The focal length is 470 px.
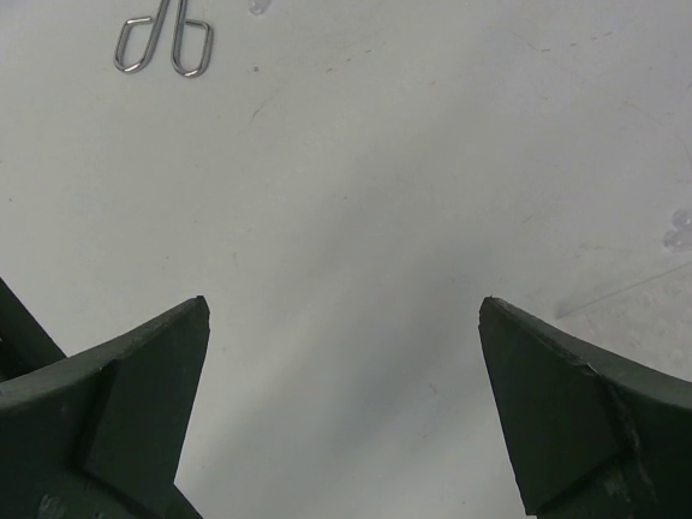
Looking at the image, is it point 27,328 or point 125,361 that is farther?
point 27,328

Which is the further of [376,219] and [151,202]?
[151,202]

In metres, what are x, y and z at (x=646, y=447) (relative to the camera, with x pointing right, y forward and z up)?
(0.043, 0.067, -0.027)

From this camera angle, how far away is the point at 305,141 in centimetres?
34.2

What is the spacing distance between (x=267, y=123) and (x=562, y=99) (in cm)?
21.2

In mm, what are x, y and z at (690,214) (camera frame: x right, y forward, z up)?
(224, 302, 29)

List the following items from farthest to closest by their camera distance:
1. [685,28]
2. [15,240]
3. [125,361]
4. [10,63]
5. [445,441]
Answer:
[10,63] > [15,240] > [685,28] > [445,441] > [125,361]

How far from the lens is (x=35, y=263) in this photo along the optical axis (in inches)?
13.77

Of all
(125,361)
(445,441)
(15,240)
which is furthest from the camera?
(15,240)

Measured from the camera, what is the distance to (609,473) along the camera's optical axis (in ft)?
0.251

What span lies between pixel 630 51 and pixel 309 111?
0.232 m

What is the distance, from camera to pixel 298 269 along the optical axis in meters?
0.325

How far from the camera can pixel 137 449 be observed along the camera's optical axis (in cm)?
10.0

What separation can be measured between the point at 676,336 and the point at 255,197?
11.45 inches

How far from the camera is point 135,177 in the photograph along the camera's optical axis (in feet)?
1.157

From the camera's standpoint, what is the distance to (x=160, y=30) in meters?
0.373

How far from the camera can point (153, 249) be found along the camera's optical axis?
34.0 centimetres

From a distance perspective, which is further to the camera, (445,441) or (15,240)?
(15,240)

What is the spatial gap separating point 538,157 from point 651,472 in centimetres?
28.7

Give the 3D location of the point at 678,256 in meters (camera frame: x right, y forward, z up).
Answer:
(0.213, 0.298, 0.002)

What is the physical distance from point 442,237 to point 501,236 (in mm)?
39

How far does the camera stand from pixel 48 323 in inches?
13.39

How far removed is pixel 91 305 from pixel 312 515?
21.2 centimetres
